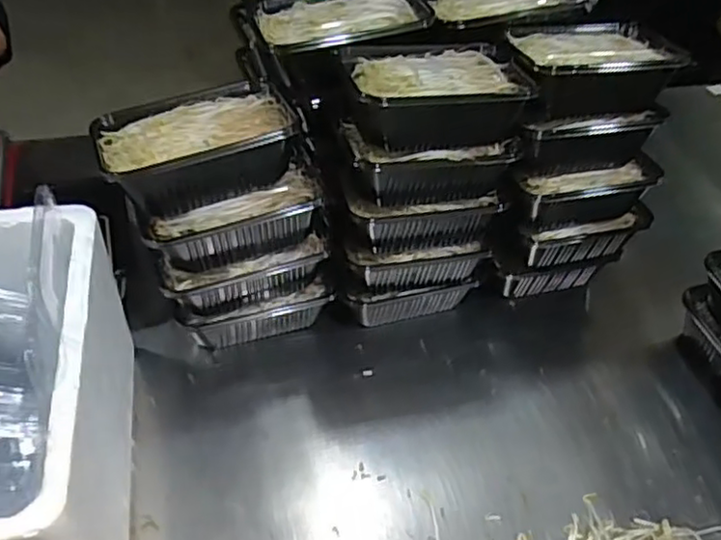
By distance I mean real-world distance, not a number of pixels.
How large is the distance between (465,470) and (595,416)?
0.552 ft

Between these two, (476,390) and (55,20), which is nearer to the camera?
(476,390)

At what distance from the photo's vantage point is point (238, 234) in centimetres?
64.9

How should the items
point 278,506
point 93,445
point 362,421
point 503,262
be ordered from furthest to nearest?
point 503,262
point 362,421
point 278,506
point 93,445

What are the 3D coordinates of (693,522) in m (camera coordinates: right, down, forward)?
(0.332, 0.252, 0.650)

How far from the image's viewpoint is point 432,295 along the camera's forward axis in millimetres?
788

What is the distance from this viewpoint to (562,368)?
2.564ft

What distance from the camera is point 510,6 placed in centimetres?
71.7

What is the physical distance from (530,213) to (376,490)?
339 mm

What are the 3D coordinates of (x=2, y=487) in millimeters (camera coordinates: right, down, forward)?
(-290, 177, 562)

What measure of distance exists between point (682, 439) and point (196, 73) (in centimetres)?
248.7

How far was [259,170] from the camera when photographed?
0.627m

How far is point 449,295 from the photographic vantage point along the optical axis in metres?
0.800

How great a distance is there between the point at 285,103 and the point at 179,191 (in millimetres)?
142

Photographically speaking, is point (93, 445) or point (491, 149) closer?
point (93, 445)

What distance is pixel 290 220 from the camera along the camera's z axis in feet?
2.186

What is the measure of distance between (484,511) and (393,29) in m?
0.495

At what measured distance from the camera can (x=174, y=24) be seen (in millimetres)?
2686

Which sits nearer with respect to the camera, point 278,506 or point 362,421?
point 278,506

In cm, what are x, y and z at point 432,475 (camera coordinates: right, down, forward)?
(7.3, 20.7, 67.2)

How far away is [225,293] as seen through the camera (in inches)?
27.57

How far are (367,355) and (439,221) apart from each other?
184 millimetres

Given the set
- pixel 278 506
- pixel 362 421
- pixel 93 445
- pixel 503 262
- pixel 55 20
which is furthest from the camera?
pixel 55 20
